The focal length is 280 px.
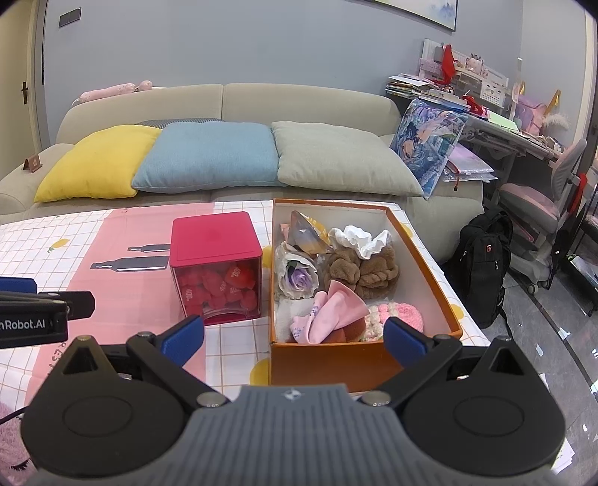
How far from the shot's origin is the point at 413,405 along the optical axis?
0.166ft

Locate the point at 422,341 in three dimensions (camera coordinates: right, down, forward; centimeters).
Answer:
(4.8, 3.4, 9.5)

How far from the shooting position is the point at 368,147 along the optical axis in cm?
85.6

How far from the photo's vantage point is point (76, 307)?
5.47 inches

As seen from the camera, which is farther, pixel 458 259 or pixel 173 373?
pixel 458 259

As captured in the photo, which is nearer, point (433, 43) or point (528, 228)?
point (433, 43)

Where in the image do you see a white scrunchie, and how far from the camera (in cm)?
(361, 237), 39.6 cm

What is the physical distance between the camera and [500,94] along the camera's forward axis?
1.233 metres

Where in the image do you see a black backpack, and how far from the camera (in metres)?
(482, 269), 0.815 metres

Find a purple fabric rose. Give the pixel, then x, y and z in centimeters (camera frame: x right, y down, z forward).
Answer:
[297,279], at (0.2, 3.7, 39.9)

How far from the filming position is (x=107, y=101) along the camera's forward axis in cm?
106.6

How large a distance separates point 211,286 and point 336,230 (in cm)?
19.9

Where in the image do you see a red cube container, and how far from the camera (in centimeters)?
(215, 243), 35.6 centimeters

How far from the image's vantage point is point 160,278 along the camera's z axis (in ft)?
1.493

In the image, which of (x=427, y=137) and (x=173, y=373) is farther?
(x=427, y=137)

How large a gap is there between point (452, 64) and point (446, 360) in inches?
72.56

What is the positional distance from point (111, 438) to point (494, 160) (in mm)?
2119

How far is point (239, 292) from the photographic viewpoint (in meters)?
0.378

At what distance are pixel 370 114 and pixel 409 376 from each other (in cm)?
153.2

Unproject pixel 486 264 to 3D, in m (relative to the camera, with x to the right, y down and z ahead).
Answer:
(0.668, 0.041, 0.817)

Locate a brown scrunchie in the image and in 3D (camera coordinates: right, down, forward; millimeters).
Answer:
(361, 269), at (96, 25, 406)

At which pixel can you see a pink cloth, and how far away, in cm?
(333, 312), 32.1 cm

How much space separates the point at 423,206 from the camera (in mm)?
876
